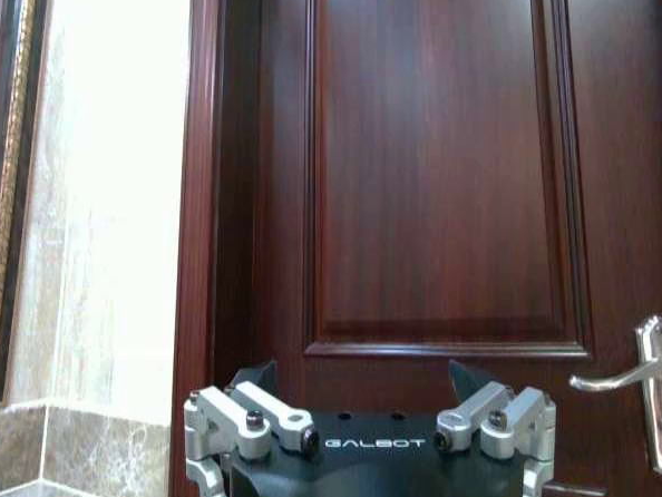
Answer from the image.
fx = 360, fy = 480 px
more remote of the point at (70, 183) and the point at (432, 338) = the point at (70, 183)
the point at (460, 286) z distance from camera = 525 mm
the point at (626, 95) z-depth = 462 mm
